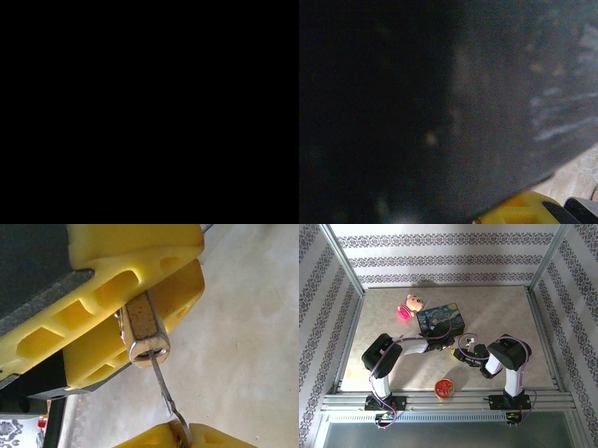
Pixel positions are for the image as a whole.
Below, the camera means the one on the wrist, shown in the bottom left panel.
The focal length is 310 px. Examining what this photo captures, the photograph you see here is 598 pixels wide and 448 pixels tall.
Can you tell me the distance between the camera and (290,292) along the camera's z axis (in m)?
0.093

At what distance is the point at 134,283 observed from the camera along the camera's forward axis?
7.5cm

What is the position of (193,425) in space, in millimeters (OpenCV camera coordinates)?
(13, 26, 89)

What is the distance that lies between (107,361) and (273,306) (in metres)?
0.061

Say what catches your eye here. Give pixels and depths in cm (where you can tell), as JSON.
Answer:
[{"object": "padlock", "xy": [143, 332], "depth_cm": 8.0}, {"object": "thin key", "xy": [164, 388]}]

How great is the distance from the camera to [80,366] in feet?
0.362

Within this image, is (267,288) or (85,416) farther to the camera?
(85,416)

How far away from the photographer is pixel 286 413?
0.088 metres

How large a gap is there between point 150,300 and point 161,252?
0.015 metres

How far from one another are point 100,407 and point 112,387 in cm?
3.2

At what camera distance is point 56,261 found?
6.2 centimetres

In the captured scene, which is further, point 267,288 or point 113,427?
point 113,427

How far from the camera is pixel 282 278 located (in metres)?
0.098

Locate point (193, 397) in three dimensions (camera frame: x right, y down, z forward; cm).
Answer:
(2.0, 2.8, 13.6)

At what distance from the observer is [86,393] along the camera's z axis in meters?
0.131

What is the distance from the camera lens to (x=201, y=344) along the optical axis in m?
0.138

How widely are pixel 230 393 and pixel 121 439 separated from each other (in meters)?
0.122

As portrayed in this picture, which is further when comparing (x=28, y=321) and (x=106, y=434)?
(x=106, y=434)
